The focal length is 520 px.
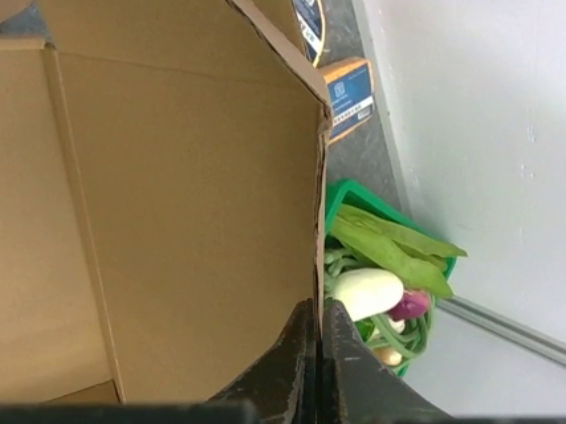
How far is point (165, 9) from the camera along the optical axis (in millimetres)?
193

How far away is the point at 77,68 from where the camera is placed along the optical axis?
28.2 centimetres

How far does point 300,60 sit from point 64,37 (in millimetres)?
188

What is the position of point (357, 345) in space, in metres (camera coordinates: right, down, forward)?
(0.016, 0.029, 0.109)

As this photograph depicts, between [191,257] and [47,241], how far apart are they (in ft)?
0.548

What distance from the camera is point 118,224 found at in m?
0.302

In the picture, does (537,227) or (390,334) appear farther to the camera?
(390,334)

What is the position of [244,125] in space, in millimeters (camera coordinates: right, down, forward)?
(-12, -28, 177)

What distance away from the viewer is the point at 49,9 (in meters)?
0.277

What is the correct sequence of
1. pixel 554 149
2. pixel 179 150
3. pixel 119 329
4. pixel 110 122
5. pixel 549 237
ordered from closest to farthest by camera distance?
1. pixel 179 150
2. pixel 110 122
3. pixel 119 329
4. pixel 554 149
5. pixel 549 237

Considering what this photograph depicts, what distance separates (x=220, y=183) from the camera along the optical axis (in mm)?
200

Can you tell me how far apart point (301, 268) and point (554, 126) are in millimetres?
483

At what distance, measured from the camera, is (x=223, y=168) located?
196mm

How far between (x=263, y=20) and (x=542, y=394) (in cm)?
82.0

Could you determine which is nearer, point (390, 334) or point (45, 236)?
point (45, 236)

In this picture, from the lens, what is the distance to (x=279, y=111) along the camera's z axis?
0.523 ft

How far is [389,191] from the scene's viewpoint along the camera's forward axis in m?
0.742

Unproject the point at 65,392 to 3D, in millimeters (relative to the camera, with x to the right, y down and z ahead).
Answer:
(-165, 138, 398)

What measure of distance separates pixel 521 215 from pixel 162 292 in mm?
545

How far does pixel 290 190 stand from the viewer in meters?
0.164

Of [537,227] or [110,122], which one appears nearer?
[110,122]

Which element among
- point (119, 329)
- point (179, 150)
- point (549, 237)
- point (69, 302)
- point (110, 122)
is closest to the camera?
point (179, 150)

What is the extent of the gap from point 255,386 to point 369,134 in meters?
0.606
